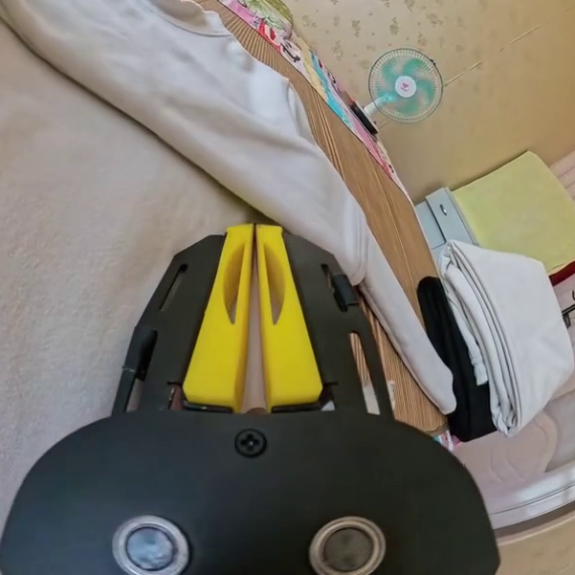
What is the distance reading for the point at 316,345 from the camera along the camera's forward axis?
0.253 ft

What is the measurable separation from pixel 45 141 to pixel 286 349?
12.8 centimetres

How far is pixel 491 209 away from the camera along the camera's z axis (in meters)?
1.709

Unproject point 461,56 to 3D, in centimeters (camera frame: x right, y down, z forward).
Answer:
(108.8, -124.0, 100.9)

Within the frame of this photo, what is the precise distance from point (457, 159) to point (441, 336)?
6.024ft

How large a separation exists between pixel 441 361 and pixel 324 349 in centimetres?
44.6

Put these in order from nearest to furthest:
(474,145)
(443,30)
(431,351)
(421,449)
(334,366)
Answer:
1. (421,449)
2. (334,366)
3. (431,351)
4. (443,30)
5. (474,145)

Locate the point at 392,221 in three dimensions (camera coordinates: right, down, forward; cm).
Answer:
(26.1, -15.2, 62.5)

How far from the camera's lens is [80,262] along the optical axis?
0.274 ft

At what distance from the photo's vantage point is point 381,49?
1.039 meters

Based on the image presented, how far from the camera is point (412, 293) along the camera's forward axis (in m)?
0.519

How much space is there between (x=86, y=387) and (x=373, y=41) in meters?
1.689

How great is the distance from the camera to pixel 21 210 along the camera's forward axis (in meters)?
0.064

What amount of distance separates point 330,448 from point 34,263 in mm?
105

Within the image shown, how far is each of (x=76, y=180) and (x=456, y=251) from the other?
1.936 feet

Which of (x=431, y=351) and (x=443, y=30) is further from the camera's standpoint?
(x=443, y=30)

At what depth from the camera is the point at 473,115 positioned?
52.61 inches

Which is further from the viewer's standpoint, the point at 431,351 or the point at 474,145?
the point at 474,145

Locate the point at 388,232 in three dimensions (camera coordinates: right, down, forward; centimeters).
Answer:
(22.1, -11.0, 55.7)

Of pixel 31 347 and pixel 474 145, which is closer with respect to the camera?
pixel 31 347

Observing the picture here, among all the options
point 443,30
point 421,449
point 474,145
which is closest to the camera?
point 421,449

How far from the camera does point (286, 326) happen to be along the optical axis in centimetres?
8.1

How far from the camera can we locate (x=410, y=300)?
49.0 centimetres
